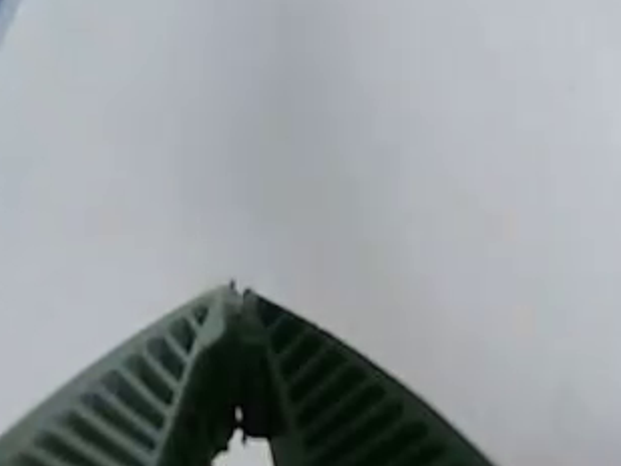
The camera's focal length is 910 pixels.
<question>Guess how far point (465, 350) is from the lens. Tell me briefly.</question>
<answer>Its depth is about 29.9 cm.</answer>
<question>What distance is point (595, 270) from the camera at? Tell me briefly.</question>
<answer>I'd say 28.5 cm.</answer>
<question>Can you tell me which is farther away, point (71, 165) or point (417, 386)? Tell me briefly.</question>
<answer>Point (71, 165) is more distant.</answer>
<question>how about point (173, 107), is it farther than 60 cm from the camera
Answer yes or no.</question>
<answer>No.</answer>
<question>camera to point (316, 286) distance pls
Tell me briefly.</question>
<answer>Point (316, 286) sits about 32.9 cm away.</answer>
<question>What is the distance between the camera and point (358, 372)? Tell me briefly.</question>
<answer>It's about 11.4 cm away.</answer>
